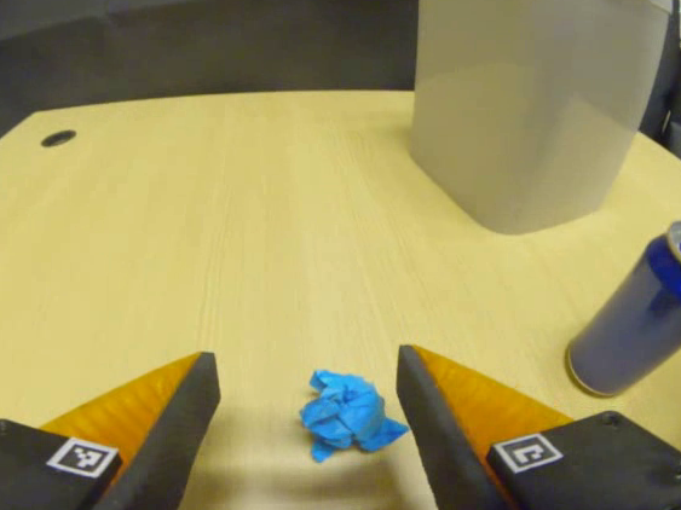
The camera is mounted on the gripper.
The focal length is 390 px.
Input: Any idea how far the grey bin at [532, 70] is from the wooden desktop at [206, 233]?
Output: 29.9 centimeters
Input: Is the separation between the grey bin at [532, 70] and the camera under 10 centimeters?
Output: no
Input: Depth-wise, which is further back, the point at [62, 58] or the wooden desktop at [206, 233]?
Output: the point at [62, 58]
Input: What is the distance between the camera and the point at [191, 309]?
Output: 24.5 centimeters
Input: Find the depth of the point at [572, 274].
Output: 29.2 centimeters
Input: The point at [18, 331] vs the point at [358, 486], which is nearer the lens?
Output: the point at [358, 486]
